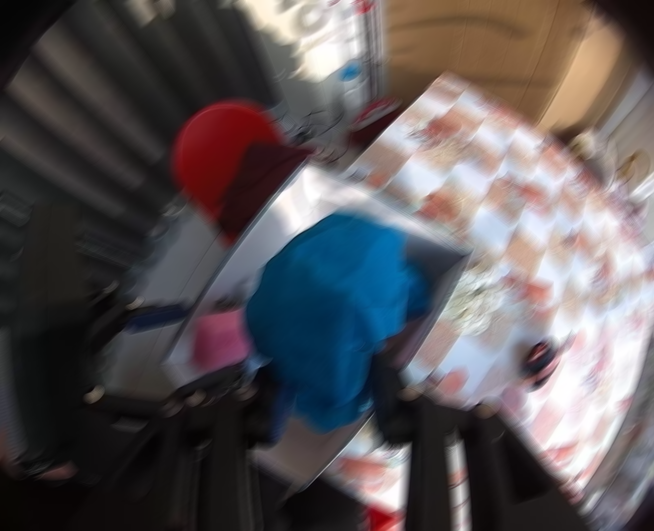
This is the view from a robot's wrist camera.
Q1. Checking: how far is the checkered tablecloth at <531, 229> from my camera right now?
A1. About 30.1 cm from the camera.

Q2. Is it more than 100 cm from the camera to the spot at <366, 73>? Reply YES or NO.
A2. NO.

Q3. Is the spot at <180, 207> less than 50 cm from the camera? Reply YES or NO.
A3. NO.

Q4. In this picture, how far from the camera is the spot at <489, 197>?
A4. About 32.2 cm from the camera.

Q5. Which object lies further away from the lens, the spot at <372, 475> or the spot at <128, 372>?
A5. The spot at <128, 372>.

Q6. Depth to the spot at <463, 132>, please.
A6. The camera is 35.3 cm from the spot at <463, 132>.

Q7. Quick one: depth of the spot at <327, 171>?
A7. Depth: 25.8 cm.

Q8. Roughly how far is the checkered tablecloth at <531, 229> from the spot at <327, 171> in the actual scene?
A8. About 33.1 cm.

